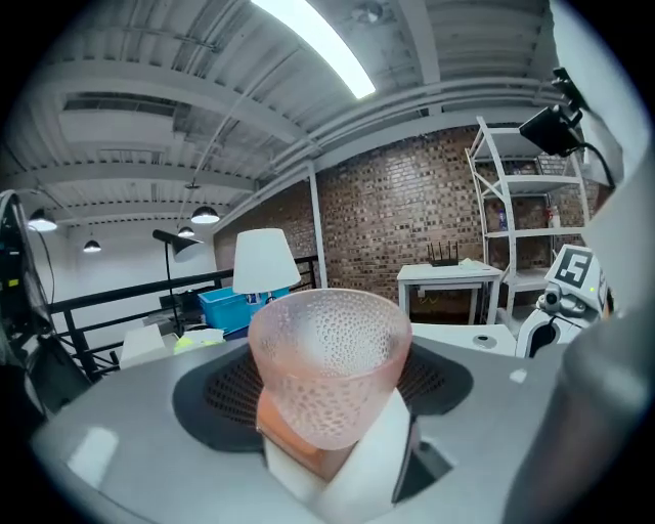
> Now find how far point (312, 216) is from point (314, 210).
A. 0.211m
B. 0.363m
A
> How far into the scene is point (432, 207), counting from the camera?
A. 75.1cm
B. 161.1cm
B
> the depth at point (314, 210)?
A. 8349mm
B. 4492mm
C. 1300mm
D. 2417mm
D
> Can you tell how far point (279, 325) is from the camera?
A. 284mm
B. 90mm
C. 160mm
B
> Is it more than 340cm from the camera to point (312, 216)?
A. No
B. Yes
A
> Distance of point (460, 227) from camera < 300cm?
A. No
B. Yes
B
